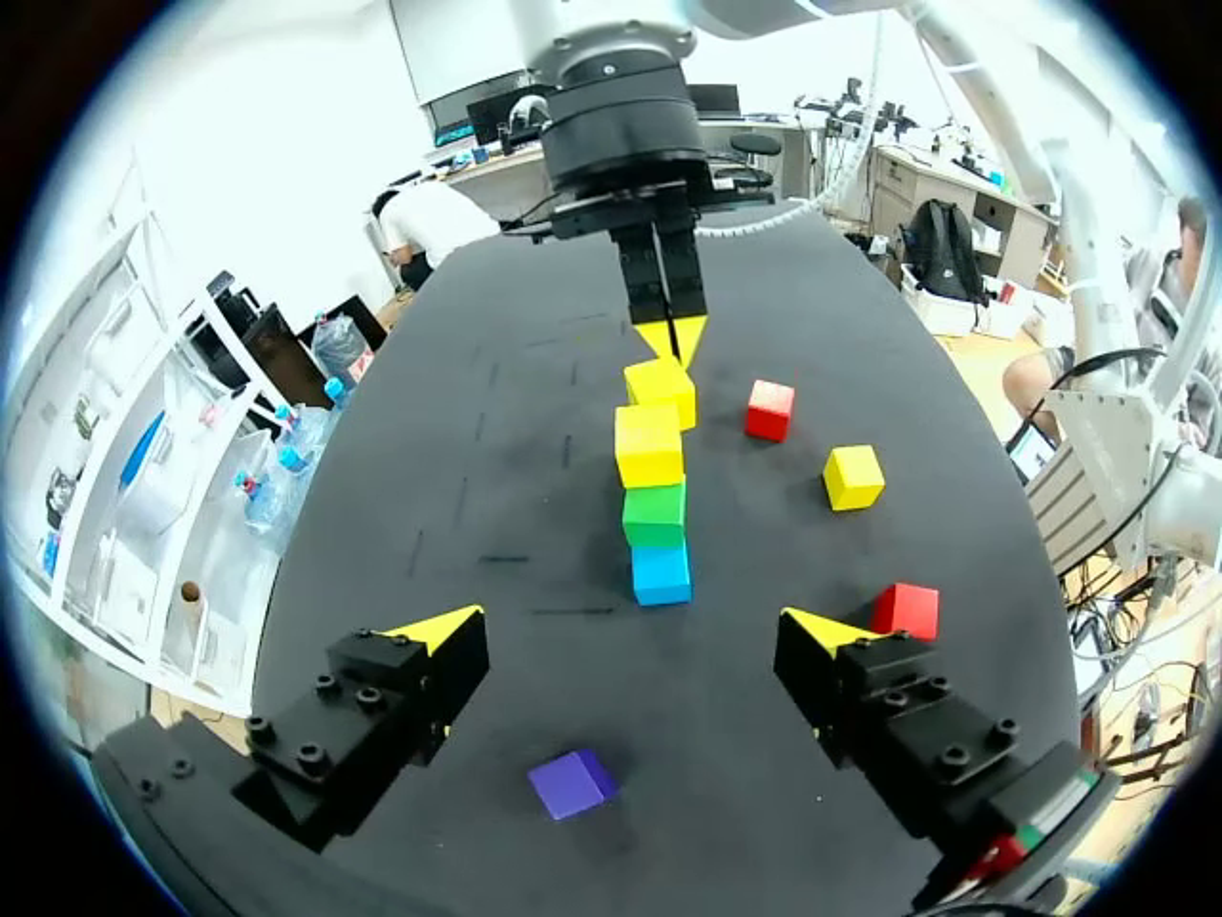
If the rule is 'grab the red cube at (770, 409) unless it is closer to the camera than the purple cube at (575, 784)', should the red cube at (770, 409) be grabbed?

yes

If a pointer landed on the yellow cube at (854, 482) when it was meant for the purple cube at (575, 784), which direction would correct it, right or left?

left

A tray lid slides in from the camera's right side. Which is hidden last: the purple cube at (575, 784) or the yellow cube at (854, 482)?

the purple cube

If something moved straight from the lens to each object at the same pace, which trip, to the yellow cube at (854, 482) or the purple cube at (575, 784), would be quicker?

the purple cube

